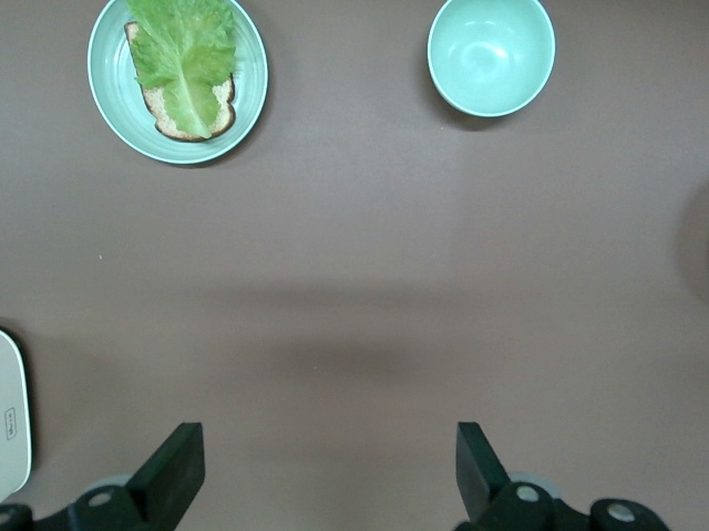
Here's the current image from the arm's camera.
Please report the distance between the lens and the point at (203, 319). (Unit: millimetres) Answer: The camera is 545 mm from the point at (203, 319).
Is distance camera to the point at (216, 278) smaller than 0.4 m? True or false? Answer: false
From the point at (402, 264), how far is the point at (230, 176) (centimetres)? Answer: That's roughly 23.5 cm.
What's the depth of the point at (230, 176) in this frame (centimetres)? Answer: That's 51.7 cm.
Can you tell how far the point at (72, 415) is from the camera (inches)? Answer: About 22.3 in from the camera.
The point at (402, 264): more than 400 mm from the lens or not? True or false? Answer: true
